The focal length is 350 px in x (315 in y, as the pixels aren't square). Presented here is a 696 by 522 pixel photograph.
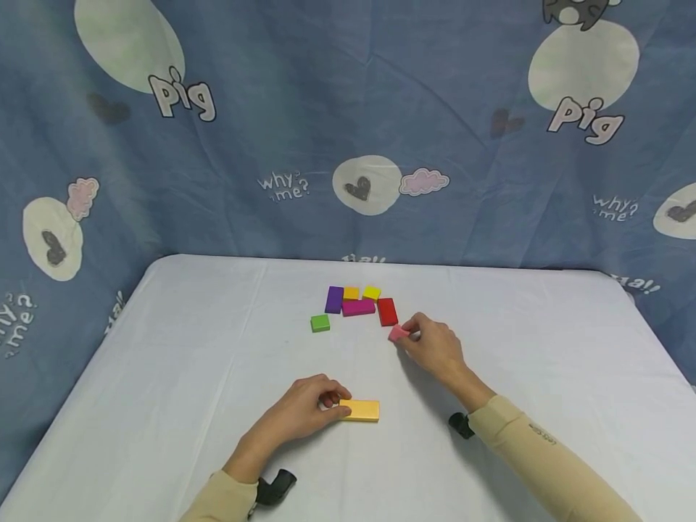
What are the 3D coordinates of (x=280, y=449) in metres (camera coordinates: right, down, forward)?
(-0.091, 0.287, 0.485)

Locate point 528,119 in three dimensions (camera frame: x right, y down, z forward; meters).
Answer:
(0.289, -0.251, 0.545)

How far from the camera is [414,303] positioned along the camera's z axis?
0.678 metres

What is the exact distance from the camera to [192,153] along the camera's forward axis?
598 mm

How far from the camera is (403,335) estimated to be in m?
0.603

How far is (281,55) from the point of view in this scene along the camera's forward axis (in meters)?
0.456

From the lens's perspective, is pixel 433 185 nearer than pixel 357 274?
Yes

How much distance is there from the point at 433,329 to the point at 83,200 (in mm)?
594

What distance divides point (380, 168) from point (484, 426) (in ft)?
1.458

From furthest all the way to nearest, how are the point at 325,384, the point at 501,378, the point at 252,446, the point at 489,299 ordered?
the point at 489,299 → the point at 501,378 → the point at 325,384 → the point at 252,446

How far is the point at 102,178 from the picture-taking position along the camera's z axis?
1.991 feet

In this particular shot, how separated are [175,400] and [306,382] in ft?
0.684

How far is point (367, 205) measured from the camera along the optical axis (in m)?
0.644

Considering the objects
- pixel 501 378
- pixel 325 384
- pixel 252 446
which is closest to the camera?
pixel 252 446

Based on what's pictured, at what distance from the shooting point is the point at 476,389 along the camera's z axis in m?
0.455

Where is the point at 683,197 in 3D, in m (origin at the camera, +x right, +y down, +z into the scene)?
(0.576, -0.122, 0.575)

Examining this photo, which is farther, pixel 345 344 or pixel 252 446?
pixel 345 344

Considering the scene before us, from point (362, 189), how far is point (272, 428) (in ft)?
1.385

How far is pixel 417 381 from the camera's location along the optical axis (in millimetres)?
561

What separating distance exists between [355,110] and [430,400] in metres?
0.499

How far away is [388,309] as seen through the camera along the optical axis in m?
0.663

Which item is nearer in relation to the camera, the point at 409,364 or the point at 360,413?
the point at 360,413

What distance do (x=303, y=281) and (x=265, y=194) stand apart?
0.204 m
